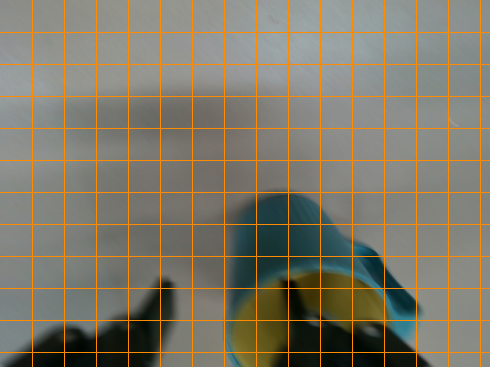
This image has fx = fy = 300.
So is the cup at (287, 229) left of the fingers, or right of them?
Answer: right
